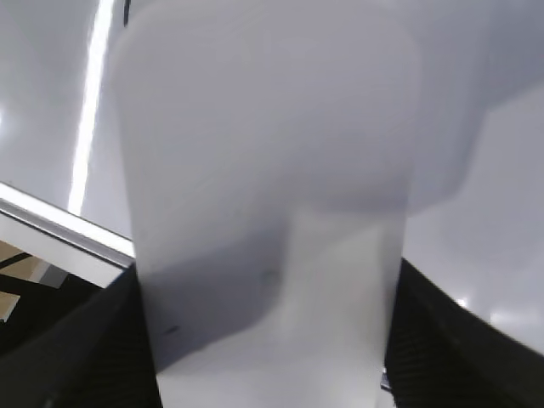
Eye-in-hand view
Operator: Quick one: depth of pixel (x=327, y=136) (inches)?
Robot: It's about 3.3 inches away.
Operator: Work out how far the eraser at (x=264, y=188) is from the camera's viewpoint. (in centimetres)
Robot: Estimated at 8.7 centimetres.
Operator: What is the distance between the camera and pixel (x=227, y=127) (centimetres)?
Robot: The camera is 8.3 centimetres from pixel (x=227, y=127).
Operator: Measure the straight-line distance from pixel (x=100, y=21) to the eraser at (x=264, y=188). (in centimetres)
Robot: Around 14.5 centimetres.
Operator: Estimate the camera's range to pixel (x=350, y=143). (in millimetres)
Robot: Pixel (x=350, y=143) sits about 86 millimetres away.
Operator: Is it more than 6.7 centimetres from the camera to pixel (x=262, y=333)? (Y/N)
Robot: Y.
